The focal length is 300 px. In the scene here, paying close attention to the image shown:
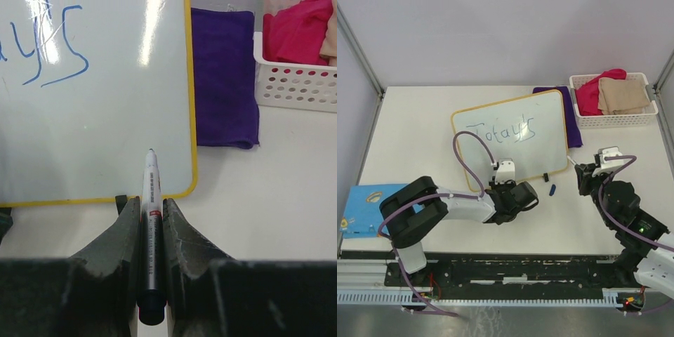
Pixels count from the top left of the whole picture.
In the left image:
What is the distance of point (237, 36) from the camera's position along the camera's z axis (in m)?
0.52

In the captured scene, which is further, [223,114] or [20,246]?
[223,114]

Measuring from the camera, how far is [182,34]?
0.27m

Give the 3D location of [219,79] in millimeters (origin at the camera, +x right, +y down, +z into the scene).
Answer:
(78, -135, 466)

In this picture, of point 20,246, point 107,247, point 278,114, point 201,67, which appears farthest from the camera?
point 201,67

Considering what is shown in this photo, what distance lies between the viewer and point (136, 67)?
0.916ft

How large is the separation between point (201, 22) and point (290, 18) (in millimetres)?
154

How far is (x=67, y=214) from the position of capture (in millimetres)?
377

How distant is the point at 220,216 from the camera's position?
366 millimetres

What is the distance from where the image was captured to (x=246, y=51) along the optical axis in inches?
19.61

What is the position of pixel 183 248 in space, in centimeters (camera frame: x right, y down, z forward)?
(0.4, 2.2, 8.5)

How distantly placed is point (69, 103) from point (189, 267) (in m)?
0.26

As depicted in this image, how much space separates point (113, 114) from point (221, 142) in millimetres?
164

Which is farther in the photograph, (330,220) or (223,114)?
(223,114)

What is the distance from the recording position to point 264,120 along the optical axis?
43.7 centimetres

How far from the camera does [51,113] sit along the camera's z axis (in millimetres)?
298

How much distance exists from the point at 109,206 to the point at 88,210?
26mm
